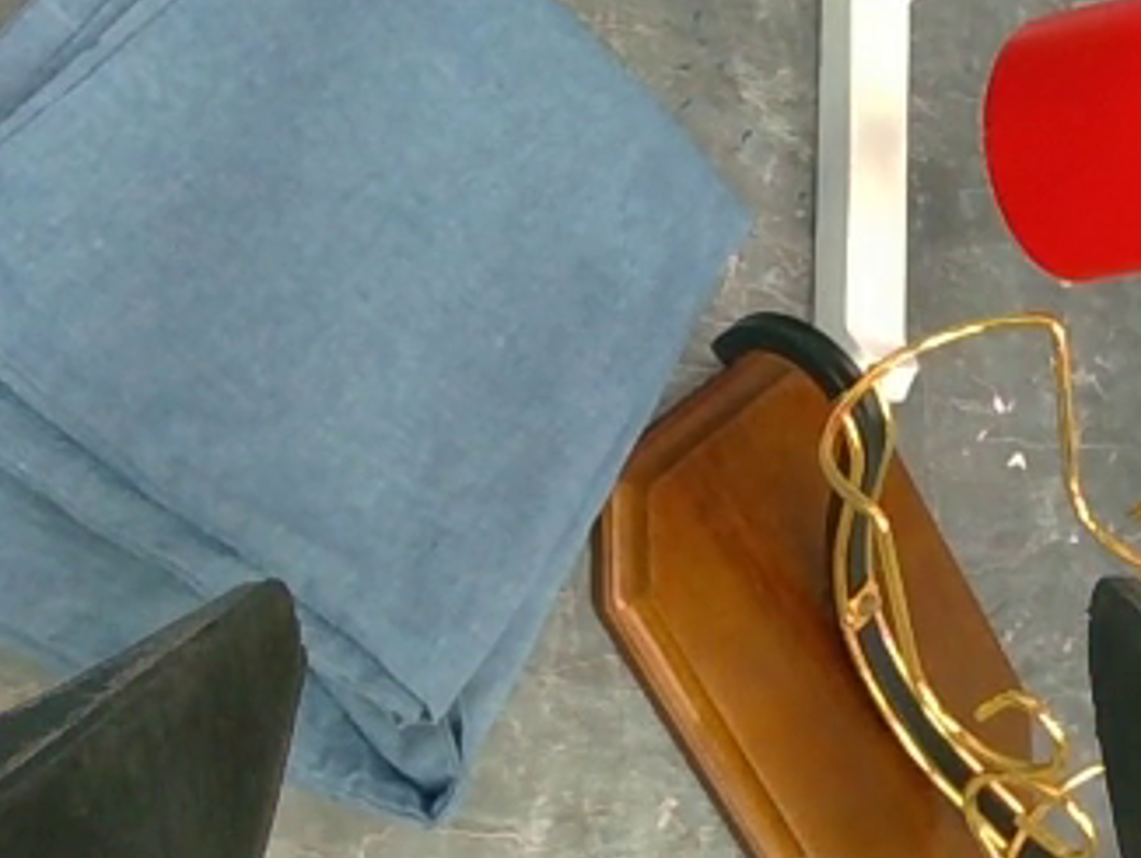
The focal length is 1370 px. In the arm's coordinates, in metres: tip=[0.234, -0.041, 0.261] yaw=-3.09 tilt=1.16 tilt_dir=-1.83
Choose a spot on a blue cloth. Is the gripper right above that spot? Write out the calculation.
Blue cloth: pixel (292, 257)
Where the gripper would land: (120, 649)
Error right in the image ≈ 0.034 m
Error up in the image ≈ 0.106 m
Image right, in the arm's axes = (cos(yaw), sin(yaw)) = (cos(-3.09), sin(-3.09)) = (-0.999, -0.052)
Image up, in the arm's axes = (-sin(yaw), cos(yaw)) = (0.052, -0.999)
Move = error right · image right + error up · image up = 0.034 · (-0.999, -0.052) + 0.106 · (0.052, -0.999) = (-0.028, -0.108) m
Goal = tip + move = (0.234, -0.041) + (-0.028, -0.108) = (0.206, -0.149) m
Length of the move = √((-0.028)² + (-0.108)²) = 0.112 m
Lined up (within 0.02 m)? 0.112 ≥ 0.02, so no
